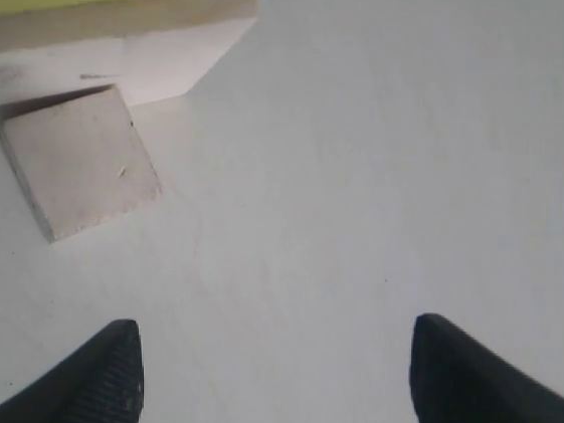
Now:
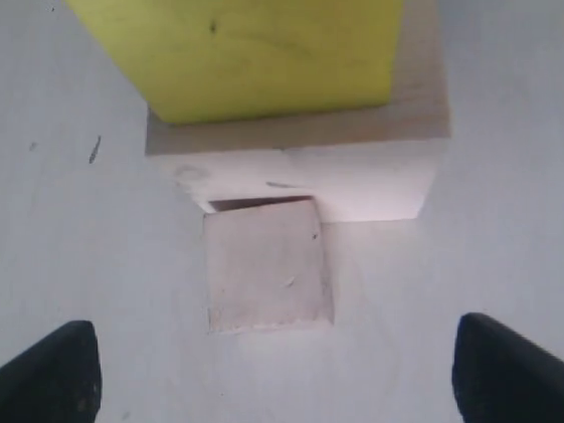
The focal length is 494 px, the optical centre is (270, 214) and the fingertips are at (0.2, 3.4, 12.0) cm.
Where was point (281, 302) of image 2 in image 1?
[118, 192]
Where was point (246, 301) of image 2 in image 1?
[83, 201]
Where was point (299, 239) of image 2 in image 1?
[117, 129]
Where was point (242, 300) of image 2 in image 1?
[79, 201]
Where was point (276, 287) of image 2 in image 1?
[110, 179]
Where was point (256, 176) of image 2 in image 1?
[73, 69]
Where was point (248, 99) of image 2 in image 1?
out of view
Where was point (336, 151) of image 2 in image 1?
[173, 37]
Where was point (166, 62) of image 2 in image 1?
out of view
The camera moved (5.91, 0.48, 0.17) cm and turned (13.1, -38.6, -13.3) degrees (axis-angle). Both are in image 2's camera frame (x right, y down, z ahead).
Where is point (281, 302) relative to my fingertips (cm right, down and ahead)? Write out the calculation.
Match in image 1: (118, 192)
Lens distortion: small
Corrected for the turn = (118, 192) rotated by (-13.1, 38.6, 13.3) degrees = (459, 316)
Parallax in x = 459 - 281 = 178 px
Pixels from centre = 459 - 270 = 189 px
Depth = (focal length * move right - pixels from centre * move ahead) / parallax = (494 * 5.91 - 189 * 0.17) / 178 = (2919.54 - 32.13) / 178 = 2887.41 / 178 = 16.2 cm
Right of the camera = (x - centre x) * depth / focal length = (281 - 270) * 16.2 / 494 = 0.4 cm
Down from the camera = (y - centre y) * depth / focal length = (302 - 214) * 16.2 / 494 = 2.9 cm
From the fingertips = (right, down, depth) - fingertips = (0.4, 2.9, 16.2) - (0.2, 3.4, 12.0) = (0.2, -0.5, 4.2) cm
Would closing now pinch that exact spot? no
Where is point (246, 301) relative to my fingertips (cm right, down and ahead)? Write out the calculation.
Match in image 1: (83, 201)
Lens distortion: small
Corrected for the turn = (83, 201) rotated by (-13.1, 38.6, 13.3) degrees = (422, 315)
Parallax in x = 422 - 246 = 176 px
Pixels from centre = 422 - 270 = 152 px
Depth = (focal length * move right - pixels from centre * move ahead) / parallax = (494 * 5.91 - 152 * 0.17) / 176 = (2919.54 - 25.84) / 176 = 2893.7 / 176 = 16.4 cm
Right of the camera = (x - centre x) * depth / focal length = (246 - 270) * 16.4 / 494 = -0.8 cm
Down from the camera = (y - centre y) * depth / focal length = (301 - 214) * 16.4 / 494 = 2.9 cm
From the fingertips = (right, down, depth) - fingertips = (-0.8, 2.9, 16.4) - (0.2, 3.4, 12.0) = (-1.0, -0.5, 4.4) cm
Would closing now pinch that exact spot? no
